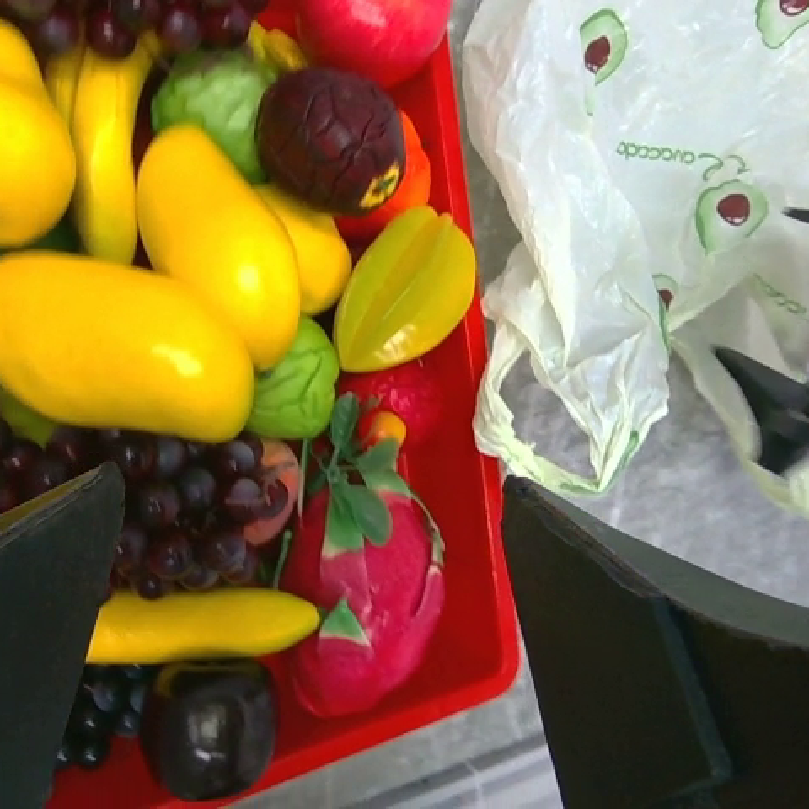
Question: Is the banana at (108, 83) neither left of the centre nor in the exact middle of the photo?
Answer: no

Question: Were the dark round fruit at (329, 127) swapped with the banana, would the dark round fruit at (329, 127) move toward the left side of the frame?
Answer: yes

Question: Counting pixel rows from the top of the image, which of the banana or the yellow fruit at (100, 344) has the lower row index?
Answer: the banana

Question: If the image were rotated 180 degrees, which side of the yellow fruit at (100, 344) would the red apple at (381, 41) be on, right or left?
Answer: left

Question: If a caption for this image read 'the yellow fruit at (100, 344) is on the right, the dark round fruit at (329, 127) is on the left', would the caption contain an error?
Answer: yes

